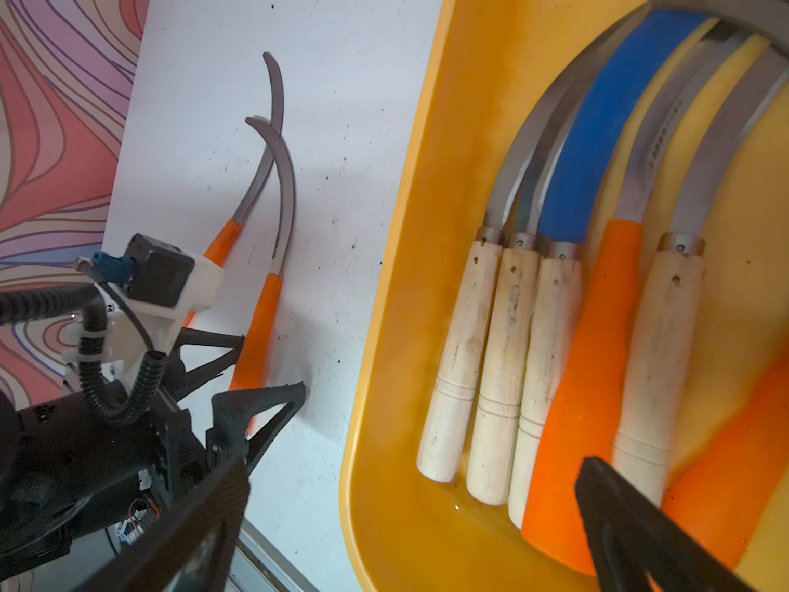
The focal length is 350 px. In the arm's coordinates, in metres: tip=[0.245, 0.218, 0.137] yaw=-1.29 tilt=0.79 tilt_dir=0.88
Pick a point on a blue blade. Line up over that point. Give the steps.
Blue blade: at (652, 42)
Going straight down, the gripper lands at: (516, 413)
Offset right in the picture ~ 0.075 m
Offset up in the picture ~ 0.177 m
Picture right, in the arm's axes = (cos(yaw), sin(yaw)) = (cos(-1.29), sin(-1.29)) = (0.277, -0.961)
Picture up, in the arm's axes = (-sin(yaw), cos(yaw)) = (0.961, 0.277)
Move = offset right * picture right + offset up * picture up = 0.075 * (0.277, -0.961) + 0.177 * (0.961, 0.277) = (0.191, -0.023) m
Goal = tip + move = (0.245, 0.218) + (0.191, -0.023) = (0.436, 0.195) m
Length of the move = sqrt(0.191**2 + (-0.023)**2) = 0.192 m
Lined up before the move (within 0.02 m)? 0.192 >= 0.02, so no
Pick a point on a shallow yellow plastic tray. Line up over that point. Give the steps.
Shallow yellow plastic tray: at (520, 18)
Going straight down, the gripper lands at: (516, 413)
Offset right in the picture ~ 0.011 m
Offset up in the picture ~ 0.215 m
Picture right, in the arm's axes = (cos(yaw), sin(yaw)) = (cos(-1.29), sin(-1.29)) = (0.277, -0.961)
Picture up, in the arm's axes = (-sin(yaw), cos(yaw)) = (0.961, 0.277)
Move = offset right * picture right + offset up * picture up = 0.011 * (0.277, -0.961) + 0.215 * (0.961, 0.277) = (0.210, 0.049) m
Goal = tip + move = (0.245, 0.218) + (0.210, 0.049) = (0.455, 0.267) m
Length of the move = sqrt(0.210**2 + 0.049**2) = 0.216 m
Lined up before the move (within 0.02 m)? 0.216 >= 0.02, so no
